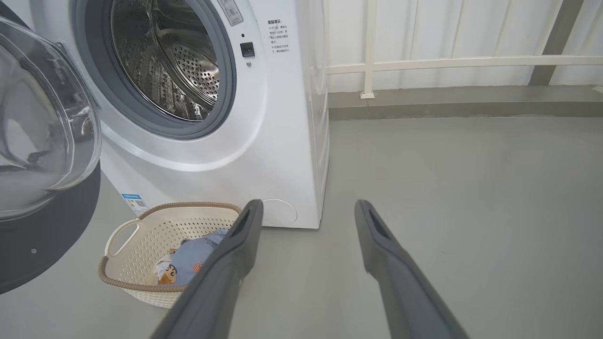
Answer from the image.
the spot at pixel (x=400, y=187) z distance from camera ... 723 mm
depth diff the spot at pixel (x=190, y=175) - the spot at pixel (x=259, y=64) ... 170 mm
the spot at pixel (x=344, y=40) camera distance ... 1095 mm
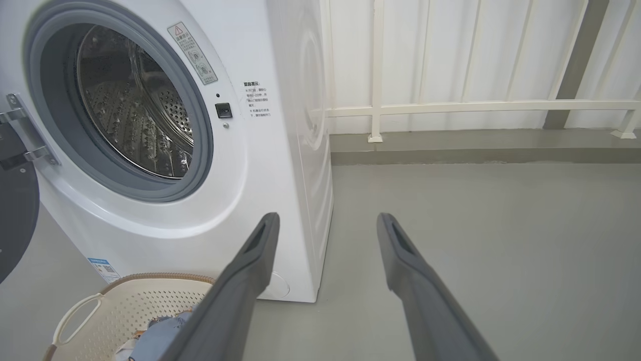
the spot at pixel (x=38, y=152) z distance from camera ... 431 mm
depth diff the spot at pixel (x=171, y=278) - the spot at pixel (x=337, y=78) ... -591 mm
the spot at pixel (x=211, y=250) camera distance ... 500 mm
